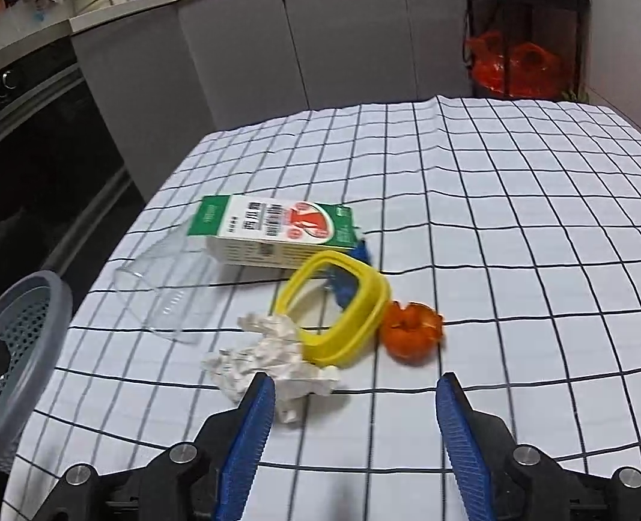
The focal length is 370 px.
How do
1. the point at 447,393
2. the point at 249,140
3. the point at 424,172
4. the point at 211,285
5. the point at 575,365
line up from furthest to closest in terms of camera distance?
the point at 249,140 → the point at 424,172 → the point at 211,285 → the point at 575,365 → the point at 447,393

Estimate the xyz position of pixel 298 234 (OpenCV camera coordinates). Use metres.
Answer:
(-0.016, -0.018, 0.262)

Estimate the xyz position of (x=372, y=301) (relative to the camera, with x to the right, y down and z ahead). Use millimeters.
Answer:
(30, 23, 210)

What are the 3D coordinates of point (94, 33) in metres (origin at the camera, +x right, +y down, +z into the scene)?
(-0.548, -0.552, 0.636)

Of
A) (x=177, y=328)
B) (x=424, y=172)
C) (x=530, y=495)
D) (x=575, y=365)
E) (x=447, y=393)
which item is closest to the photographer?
(x=530, y=495)

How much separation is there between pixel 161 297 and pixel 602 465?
34.6 cm

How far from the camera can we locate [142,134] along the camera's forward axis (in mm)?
860

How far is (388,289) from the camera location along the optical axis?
0.216m

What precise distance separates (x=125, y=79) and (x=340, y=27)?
2.037ft

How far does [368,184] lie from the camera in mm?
357

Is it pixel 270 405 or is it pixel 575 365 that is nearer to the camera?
pixel 270 405

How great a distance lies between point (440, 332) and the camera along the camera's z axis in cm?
19.8

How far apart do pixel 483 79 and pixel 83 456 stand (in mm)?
995

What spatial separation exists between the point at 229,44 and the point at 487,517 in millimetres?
1270

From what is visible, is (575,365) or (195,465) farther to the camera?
(575,365)

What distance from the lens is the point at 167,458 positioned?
7.1 centimetres

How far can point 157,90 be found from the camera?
0.908 metres

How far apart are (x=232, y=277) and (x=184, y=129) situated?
931mm

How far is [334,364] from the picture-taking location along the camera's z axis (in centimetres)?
20.9

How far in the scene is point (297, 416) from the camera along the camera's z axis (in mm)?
198

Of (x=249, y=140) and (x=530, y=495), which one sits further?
(x=249, y=140)

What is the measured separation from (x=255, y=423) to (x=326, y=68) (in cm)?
116.0

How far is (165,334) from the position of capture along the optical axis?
10.73 inches
